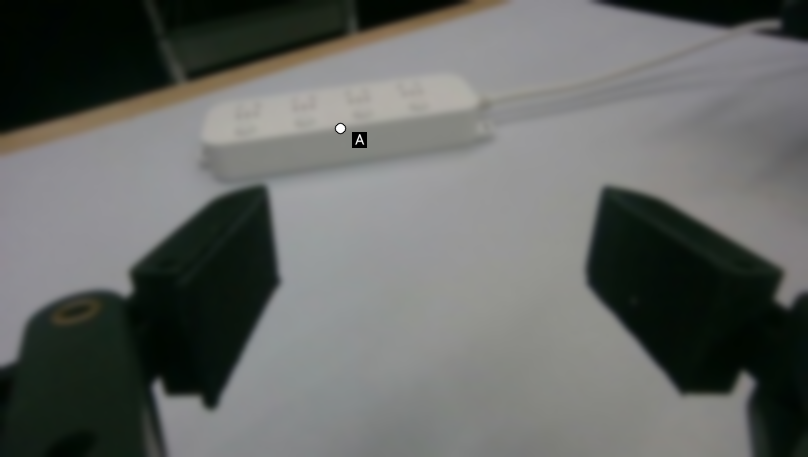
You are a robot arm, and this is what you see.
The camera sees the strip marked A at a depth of 0.288 meters.
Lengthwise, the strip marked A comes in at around 0.197 meters.
